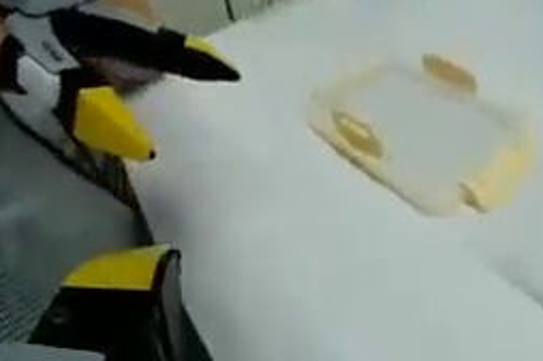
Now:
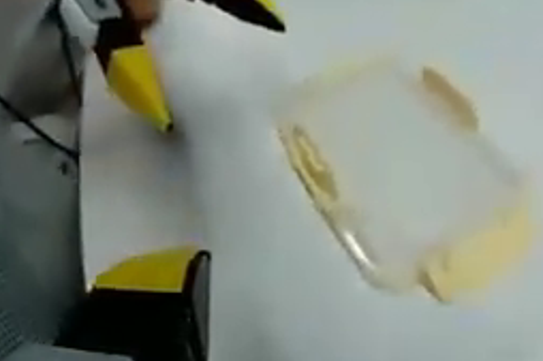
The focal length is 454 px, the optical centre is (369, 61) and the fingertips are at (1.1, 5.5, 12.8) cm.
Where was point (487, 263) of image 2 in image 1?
[510, 178]
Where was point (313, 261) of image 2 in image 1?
[369, 208]
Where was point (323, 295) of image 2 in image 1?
[388, 228]
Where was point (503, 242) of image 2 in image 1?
[518, 162]
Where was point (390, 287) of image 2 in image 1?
[438, 211]
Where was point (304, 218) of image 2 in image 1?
[355, 180]
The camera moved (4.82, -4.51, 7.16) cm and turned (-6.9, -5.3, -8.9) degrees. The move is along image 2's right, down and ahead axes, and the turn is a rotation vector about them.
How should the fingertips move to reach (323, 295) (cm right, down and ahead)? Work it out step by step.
Same point in image 1: (388, 228)
Lens distortion: too large to triangulate
Depth ≈ 21.0 cm
Right of the camera ≈ -2.3 cm
Down from the camera ≈ 12.0 cm
Offset = (right, down, depth) - fingertips = (-2.3, 12.0, 21.0) - (1.1, 5.5, 12.8) = (-3.4, 6.5, 8.2) cm
Would the fingertips close on that exact spot? no
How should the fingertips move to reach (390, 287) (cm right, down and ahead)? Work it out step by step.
Same point in image 1: (438, 211)
Lens distortion: too large to triangulate
Depth ≈ 21.0 cm
Right of the camera ≈ 1.1 cm
Down from the camera ≈ 11.5 cm
Offset = (right, down, depth) - fingertips = (1.1, 11.5, 21.0) - (1.1, 5.5, 12.8) = (0.0, 6.0, 8.2) cm
Would the fingertips close on that exact spot? no
